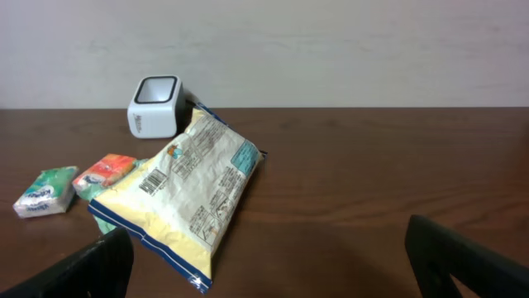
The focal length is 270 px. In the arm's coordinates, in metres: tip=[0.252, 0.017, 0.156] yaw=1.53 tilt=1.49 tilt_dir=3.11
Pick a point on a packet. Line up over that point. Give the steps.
Packet: pixel (173, 201)
Spot straight below the gripper: below the image
Gap right in the image ~ -0.089 m
Gap up in the image ~ 0.134 m
Image right, in the arm's axes = (cos(yaw), sin(yaw)) = (cos(1.53), sin(1.53)) = (0.041, 0.999)
Image up, in the arm's axes = (-sin(yaw), cos(yaw)) = (-0.999, 0.041)
Move = gap right * image right + gap up * image up = -0.089 * (0.041, 0.999) + 0.134 * (-0.999, 0.041) = (-0.138, -0.083) m
New position = tip + move = (0.252, 0.017) + (-0.138, -0.083) = (0.114, -0.066) m
Length of the move = sqrt((-0.138)**2 + (-0.083)**2) = 0.161 m
Lined up already (within 0.02 m)? 0.161 >= 0.02, so no
